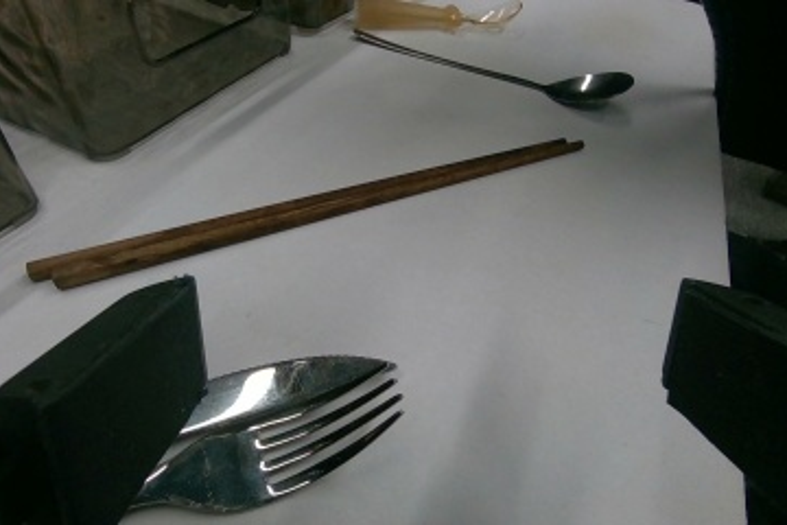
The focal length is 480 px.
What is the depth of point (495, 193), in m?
0.227
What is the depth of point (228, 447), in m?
0.132
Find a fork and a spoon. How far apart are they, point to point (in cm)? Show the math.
Fork: pixel (219, 477), depth: about 12.7 cm
Spoon: pixel (586, 90), depth: about 28.9 cm
Gap across the image: about 23.2 cm
Depth gap = 28.9 - 12.7 = 16.2 cm
Total distance = sqrt(gap across the image^2 + depth gap^2) = sqrt(23.2^2 + 16.2^2) = 28.3 cm
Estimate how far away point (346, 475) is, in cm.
13.4
